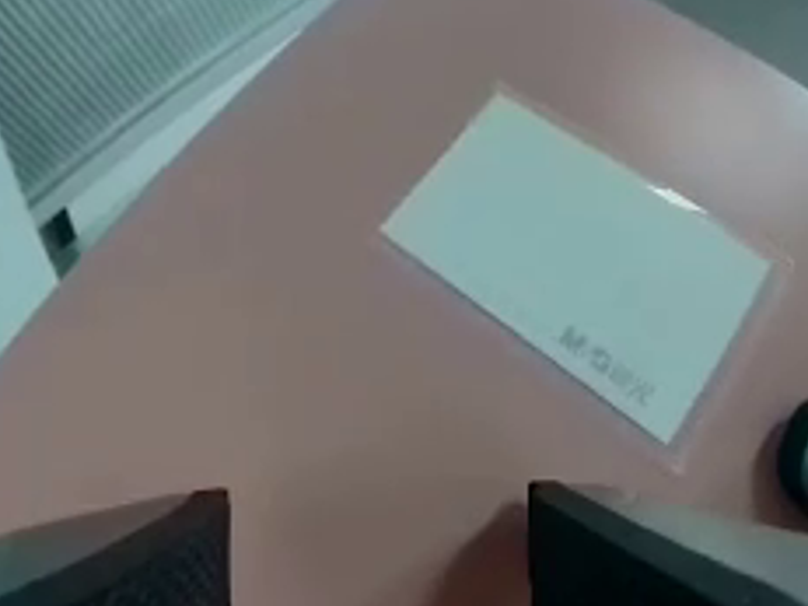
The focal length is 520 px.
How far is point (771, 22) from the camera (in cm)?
198.2
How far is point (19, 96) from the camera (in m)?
0.941
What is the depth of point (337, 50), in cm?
11.3
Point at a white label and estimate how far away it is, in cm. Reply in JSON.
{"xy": [578, 257], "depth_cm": 9.2}
